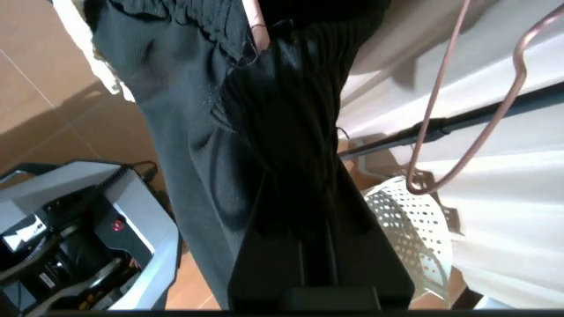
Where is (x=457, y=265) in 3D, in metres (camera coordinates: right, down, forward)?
(0.813, 0.491, 1.292)

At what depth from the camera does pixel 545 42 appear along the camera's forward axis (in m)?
0.45

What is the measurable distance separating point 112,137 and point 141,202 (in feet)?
1.25

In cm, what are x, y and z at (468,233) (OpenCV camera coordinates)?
(69.6, 27.9, 104.4)

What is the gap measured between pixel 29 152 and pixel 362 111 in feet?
3.89

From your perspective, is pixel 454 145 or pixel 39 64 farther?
pixel 39 64

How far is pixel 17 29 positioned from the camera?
40.02 inches

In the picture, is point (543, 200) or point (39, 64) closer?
point (543, 200)

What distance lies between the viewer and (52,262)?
2.494 ft

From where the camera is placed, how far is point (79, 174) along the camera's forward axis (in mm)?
790

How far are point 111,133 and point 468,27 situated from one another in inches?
44.72

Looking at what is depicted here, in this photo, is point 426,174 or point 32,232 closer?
point 32,232

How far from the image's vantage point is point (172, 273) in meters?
0.84

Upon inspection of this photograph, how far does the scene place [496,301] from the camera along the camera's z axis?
120.8 centimetres

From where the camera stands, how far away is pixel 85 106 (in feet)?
3.44

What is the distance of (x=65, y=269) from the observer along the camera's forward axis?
78.8cm

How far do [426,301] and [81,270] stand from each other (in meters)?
1.10

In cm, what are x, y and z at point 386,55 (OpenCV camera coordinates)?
(27.9, -27.3, 74.5)

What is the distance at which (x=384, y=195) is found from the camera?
1163mm

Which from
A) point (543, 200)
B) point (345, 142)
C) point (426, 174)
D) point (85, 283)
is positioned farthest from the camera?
point (345, 142)

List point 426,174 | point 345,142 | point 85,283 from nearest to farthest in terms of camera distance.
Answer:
point 85,283, point 426,174, point 345,142

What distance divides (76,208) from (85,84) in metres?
0.52

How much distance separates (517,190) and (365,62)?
1.711 feet
